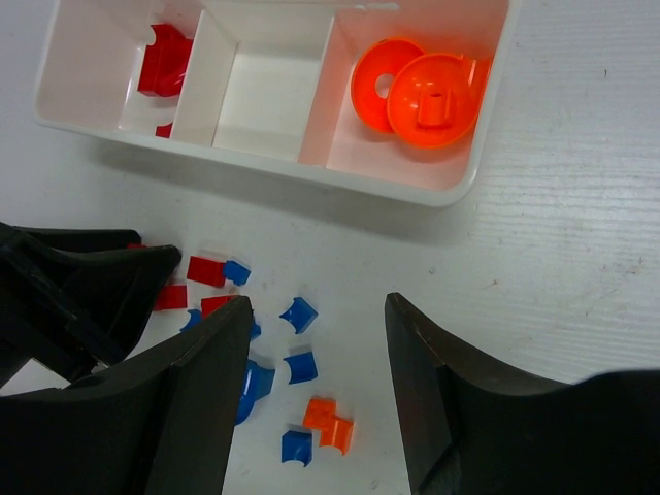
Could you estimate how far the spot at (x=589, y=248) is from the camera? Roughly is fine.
197 millimetres
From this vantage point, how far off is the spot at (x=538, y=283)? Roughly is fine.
204 millimetres
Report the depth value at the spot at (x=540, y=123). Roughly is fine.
208 millimetres
